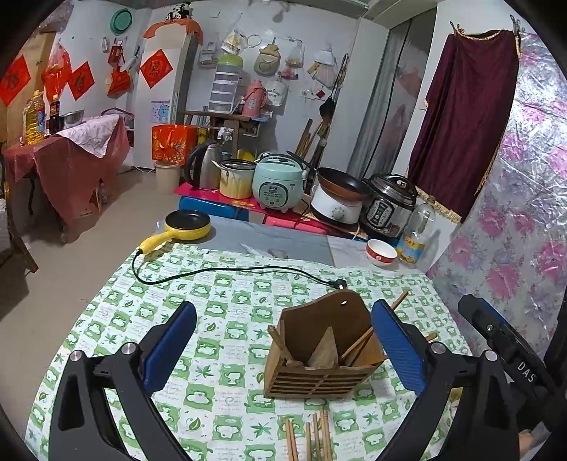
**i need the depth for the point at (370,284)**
The point at (370,284) sits about 60.1 cm away.

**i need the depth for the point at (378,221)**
The point at (378,221) sits about 88.1 cm away.

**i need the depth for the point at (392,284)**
The point at (392,284) sits about 62.4 cm away.

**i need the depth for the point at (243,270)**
The point at (243,270) sits about 53.9 cm away.

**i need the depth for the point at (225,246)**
The point at (225,246) sits about 63.5 cm away.

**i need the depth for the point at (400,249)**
The point at (400,249) sits about 76.0 cm away.

